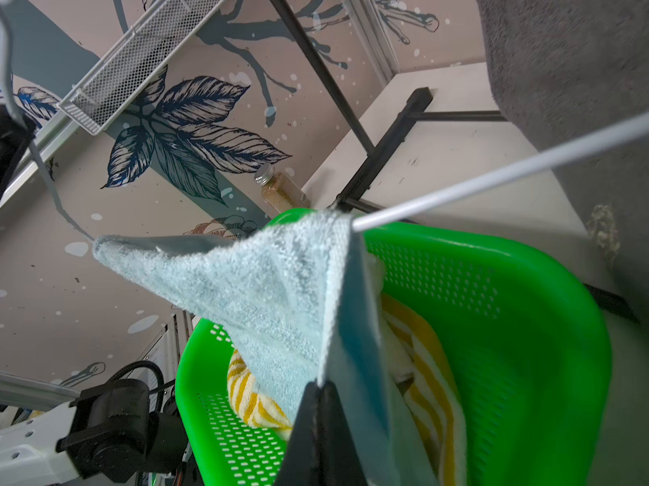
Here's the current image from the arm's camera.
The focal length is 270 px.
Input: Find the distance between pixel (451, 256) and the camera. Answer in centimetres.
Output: 22.4
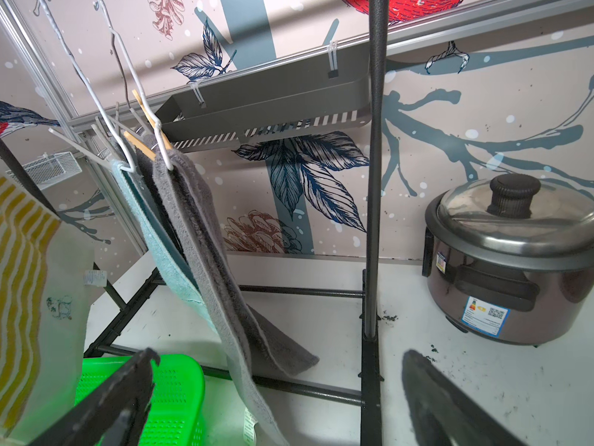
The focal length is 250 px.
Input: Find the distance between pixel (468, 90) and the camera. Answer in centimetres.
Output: 43.6
